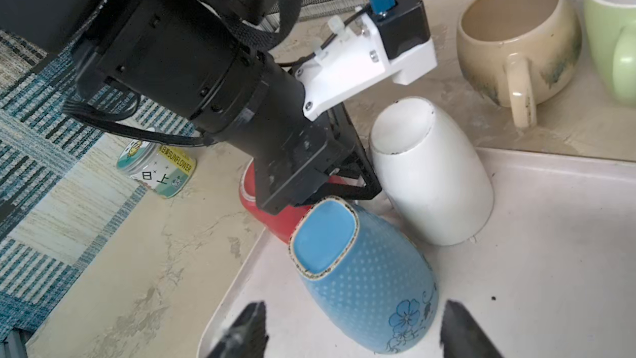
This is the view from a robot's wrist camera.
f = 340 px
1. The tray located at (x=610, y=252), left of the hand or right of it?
right
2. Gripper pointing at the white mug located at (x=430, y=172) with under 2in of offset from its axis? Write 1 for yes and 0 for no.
0
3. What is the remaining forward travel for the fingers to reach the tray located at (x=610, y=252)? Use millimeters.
110
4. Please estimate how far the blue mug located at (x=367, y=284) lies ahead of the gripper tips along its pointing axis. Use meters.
0.091
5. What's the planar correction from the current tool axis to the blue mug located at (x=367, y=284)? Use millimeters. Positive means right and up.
(8, -89)
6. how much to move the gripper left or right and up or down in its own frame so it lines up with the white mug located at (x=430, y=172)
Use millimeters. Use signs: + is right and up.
(53, -45)
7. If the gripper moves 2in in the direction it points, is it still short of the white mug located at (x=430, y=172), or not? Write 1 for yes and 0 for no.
1
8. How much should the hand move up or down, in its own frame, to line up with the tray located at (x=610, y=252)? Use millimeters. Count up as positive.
-82
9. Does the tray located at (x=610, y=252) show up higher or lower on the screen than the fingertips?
higher
